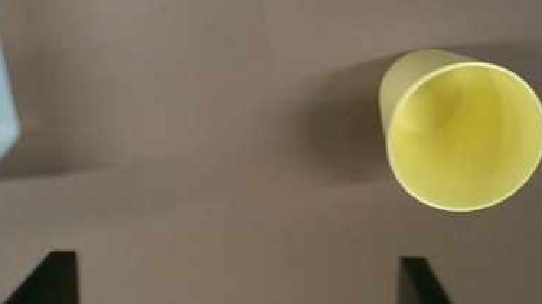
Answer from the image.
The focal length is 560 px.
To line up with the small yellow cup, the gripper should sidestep right.
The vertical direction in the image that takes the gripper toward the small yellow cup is up.
